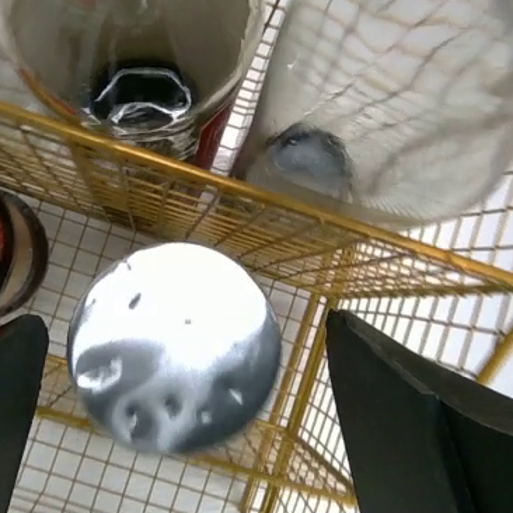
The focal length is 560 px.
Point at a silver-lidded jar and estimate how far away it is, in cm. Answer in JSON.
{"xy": [175, 345], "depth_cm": 14.6}
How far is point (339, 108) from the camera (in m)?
0.114
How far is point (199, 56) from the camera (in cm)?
12.7
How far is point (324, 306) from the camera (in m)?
0.329
